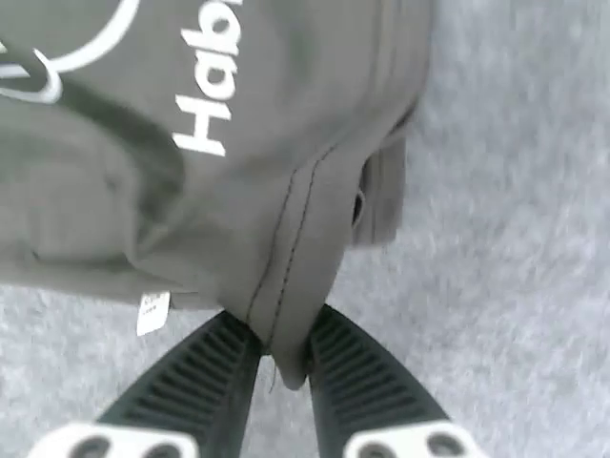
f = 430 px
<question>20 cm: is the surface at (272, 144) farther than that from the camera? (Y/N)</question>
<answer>N.</answer>
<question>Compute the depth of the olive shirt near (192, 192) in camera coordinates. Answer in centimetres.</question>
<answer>16.3 cm.</answer>
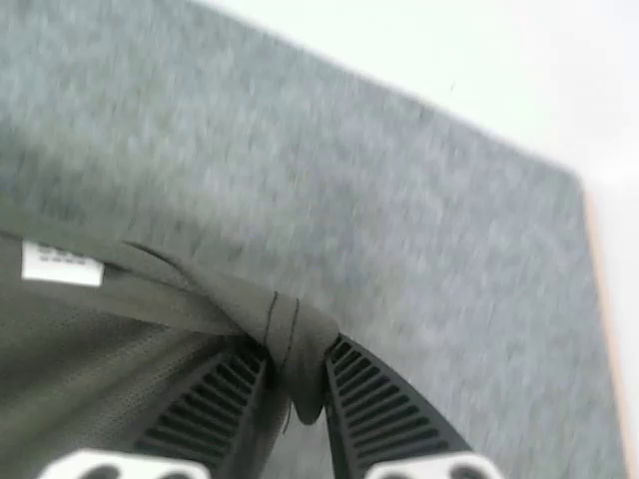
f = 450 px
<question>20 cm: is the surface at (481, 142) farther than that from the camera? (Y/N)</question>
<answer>Y.</answer>
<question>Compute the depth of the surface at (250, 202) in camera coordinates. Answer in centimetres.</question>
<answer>25.2 cm.</answer>
